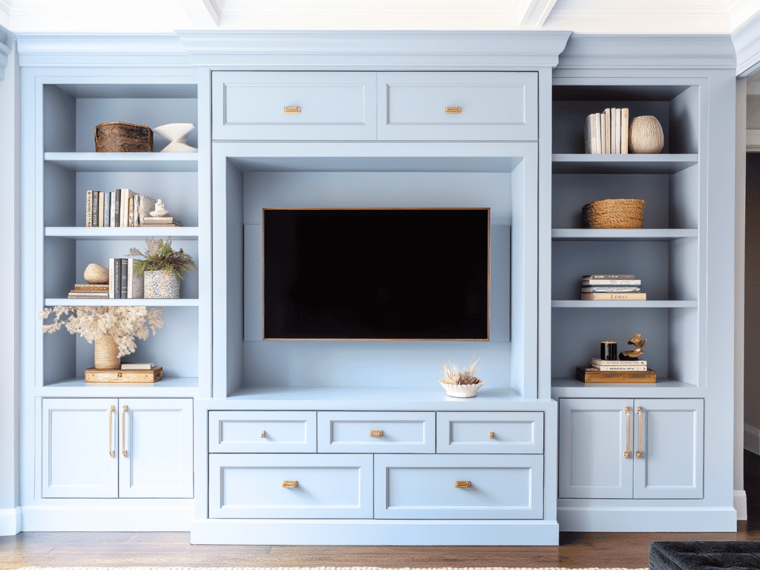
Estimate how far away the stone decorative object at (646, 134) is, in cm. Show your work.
Opposite edges: (646, 115), (646, 153)
Physical size ≈ 20.0 cm
Size in pixels = 153 − 115 = 38 px
Focal length ≈ 520 px
Depth = focal length × physical size ÷ size in pixels = 520 × 20.0 ÷ 38 = 273.7 cm
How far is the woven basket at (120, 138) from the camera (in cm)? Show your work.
Opposite edges: (94, 137), (153, 137)
Physical size ≈ 30.6 cm
Size in pixels = 153 − 94 = 59 px
Depth = focal length × physical size ÷ size in pixels = 520 × 30.6 ÷ 59 = 269.7 cm
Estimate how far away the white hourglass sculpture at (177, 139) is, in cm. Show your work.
Opposite edges: (153, 129), (194, 129)
Physical size ≈ 22.5 cm
Size in pixels = 194 − 153 = 41 px
Depth = focal length × physical size ÷ size in pixels = 520 × 22.5 ÷ 41 = 285.4 cm
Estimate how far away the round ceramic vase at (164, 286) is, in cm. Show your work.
Opposite edges: (143, 284), (179, 284)
Physical size ≈ 18.7 cm
Size in pixels = 179 − 143 = 36 px
Depth = focal length × physical size ÷ size in pixels = 520 × 18.7 ÷ 36 = 270.1 cm
